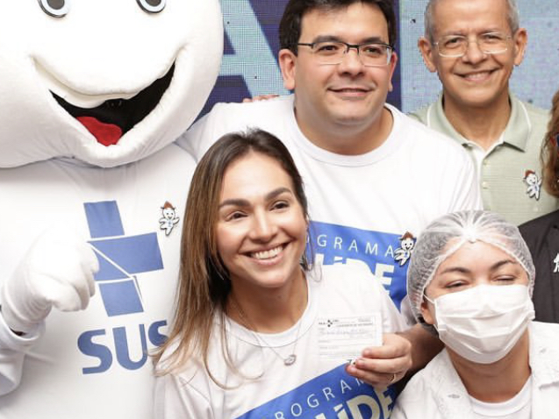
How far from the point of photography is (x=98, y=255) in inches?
100

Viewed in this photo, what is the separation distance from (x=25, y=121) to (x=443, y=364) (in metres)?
1.12

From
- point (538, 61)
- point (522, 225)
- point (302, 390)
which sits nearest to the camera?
point (302, 390)

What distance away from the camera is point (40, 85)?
2.40 metres

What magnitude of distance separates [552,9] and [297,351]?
6.37 feet

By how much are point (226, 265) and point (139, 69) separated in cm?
50

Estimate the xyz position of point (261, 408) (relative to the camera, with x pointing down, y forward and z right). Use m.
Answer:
(0.43, 2.34, -0.04)

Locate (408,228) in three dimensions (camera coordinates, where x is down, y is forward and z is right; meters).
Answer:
(0.05, 2.67, 0.32)

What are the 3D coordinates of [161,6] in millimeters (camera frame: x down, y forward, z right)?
(-486, 2529, -283)

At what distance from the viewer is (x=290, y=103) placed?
287cm

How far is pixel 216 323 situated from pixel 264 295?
127 millimetres

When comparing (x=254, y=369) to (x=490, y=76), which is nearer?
(x=254, y=369)

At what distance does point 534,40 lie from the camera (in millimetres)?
3755

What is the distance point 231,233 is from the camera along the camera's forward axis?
236cm

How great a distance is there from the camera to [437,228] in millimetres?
2434

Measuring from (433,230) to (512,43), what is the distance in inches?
34.4

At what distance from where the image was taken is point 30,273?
2275 millimetres

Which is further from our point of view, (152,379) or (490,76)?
(490,76)

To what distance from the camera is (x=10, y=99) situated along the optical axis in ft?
7.89

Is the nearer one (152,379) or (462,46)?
(152,379)

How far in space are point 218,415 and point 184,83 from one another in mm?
788

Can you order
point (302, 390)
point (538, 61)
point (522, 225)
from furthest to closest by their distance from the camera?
1. point (538, 61)
2. point (522, 225)
3. point (302, 390)

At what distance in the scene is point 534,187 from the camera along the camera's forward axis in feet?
9.90
